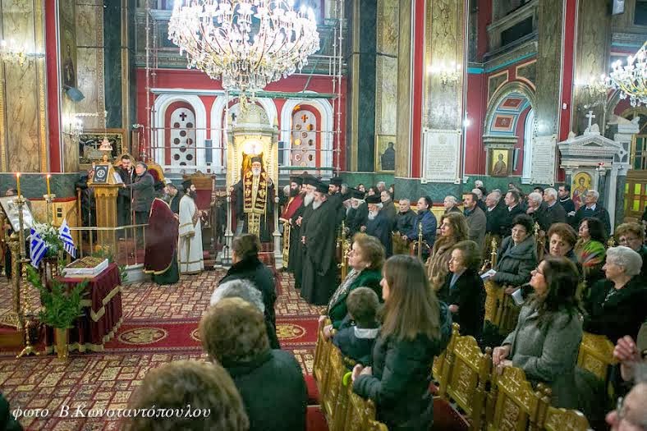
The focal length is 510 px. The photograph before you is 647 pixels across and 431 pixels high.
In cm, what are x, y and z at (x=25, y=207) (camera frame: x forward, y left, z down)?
(609, 358, -10)

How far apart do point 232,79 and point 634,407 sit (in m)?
9.14

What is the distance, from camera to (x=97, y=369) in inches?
195

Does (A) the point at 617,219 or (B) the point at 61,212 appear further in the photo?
(A) the point at 617,219

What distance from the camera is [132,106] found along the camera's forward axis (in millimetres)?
16625

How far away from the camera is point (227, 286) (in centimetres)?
314

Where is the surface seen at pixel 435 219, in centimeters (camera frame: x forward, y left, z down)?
(782, -173, 6)

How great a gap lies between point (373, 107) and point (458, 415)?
46.7 ft

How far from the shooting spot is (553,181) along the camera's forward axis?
11.7m

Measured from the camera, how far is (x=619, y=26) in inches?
541

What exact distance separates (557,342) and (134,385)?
3641mm

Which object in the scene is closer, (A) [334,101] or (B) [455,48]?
(B) [455,48]

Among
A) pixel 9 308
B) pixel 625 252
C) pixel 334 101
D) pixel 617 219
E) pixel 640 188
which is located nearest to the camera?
pixel 625 252

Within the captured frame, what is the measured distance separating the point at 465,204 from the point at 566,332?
5.19 m

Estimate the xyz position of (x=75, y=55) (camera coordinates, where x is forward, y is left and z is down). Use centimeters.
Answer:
(1183, 580, -374)

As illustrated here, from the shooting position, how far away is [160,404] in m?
1.44

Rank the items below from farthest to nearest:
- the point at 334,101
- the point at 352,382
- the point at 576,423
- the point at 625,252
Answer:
the point at 334,101
the point at 625,252
the point at 352,382
the point at 576,423

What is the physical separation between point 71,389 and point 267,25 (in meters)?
6.45

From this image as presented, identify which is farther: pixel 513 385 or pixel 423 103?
pixel 423 103

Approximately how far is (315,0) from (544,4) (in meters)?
8.37

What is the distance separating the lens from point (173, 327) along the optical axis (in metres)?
6.25

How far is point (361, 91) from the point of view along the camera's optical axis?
16.8 m

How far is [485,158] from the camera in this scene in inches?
760
